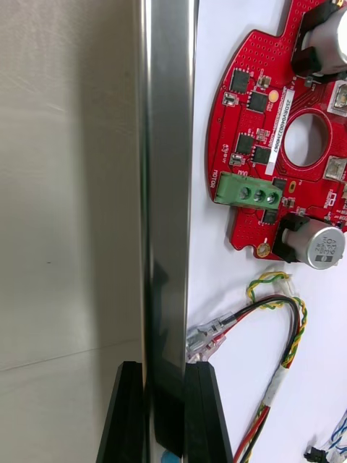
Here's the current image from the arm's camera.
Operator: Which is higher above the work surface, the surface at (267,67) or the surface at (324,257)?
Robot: surface at (324,257)
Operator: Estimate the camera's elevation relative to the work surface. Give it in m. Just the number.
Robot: 0.104
